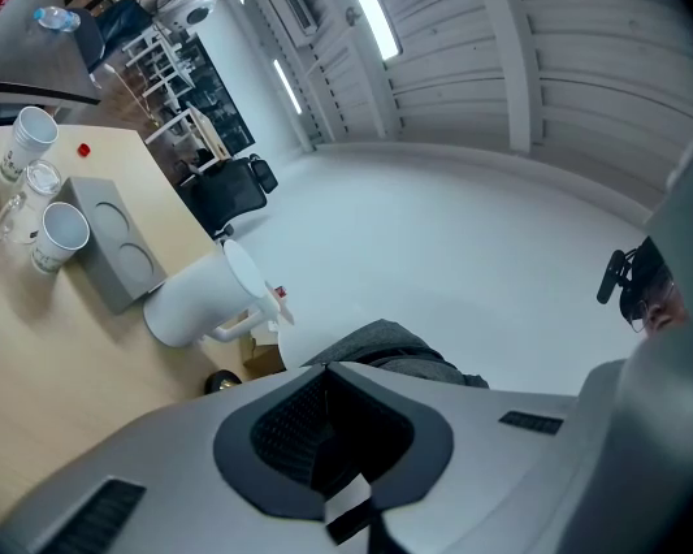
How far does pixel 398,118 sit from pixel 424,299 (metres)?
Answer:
Best guess: 2.568 metres.
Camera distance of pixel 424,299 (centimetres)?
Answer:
Approximately 74.8 centimetres.
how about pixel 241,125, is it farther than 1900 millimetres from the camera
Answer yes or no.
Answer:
yes
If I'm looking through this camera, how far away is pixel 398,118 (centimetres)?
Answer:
210.4 centimetres.
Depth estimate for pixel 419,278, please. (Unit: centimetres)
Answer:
The depth is 82.3 centimetres.
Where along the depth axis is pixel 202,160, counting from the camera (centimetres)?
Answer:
I'd say 221.5 centimetres.
